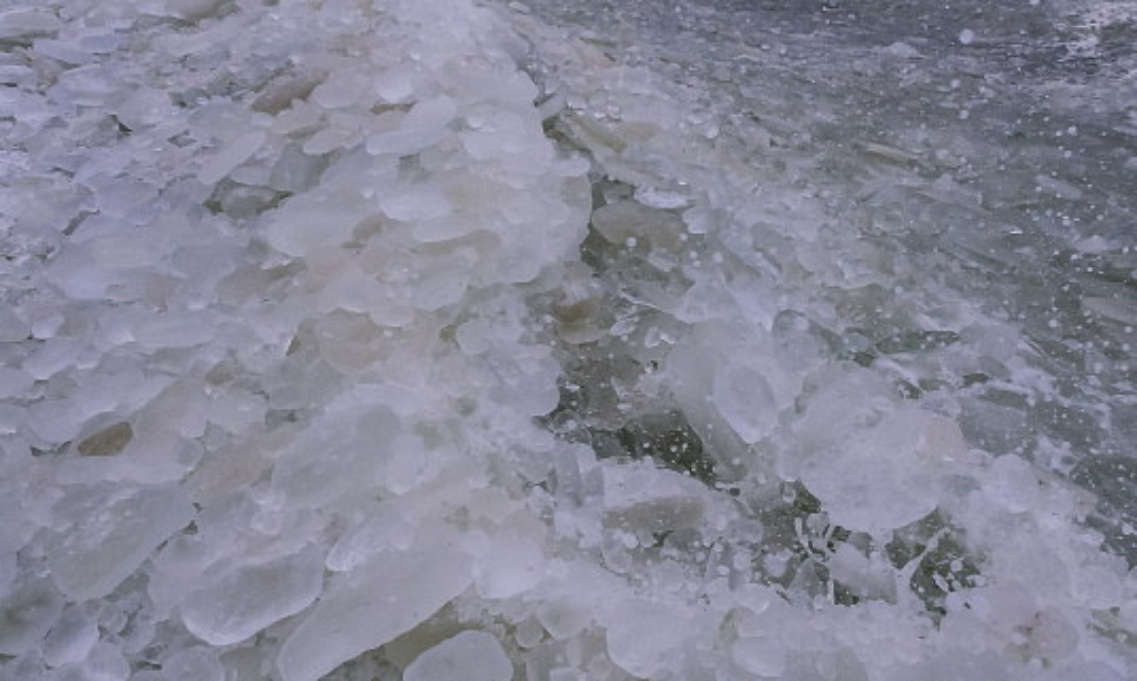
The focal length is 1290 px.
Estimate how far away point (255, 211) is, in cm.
245.2
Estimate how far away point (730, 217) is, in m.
2.498
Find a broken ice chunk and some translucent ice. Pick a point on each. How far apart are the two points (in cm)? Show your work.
Broken ice chunk: at (885, 472), depth ≈ 199.6 cm
Translucent ice: at (111, 533), depth ≈ 183.6 cm
Offset in the image plane ≈ 114.1 cm
Depth offset = 199.6 - 183.6 = 16.0 cm
Straight-line distance = sqrt(offset in the image plane^2 + depth offset^2) = sqrt(114.1^2 + 16.0^2) = 115.2 cm
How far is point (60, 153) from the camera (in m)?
2.685
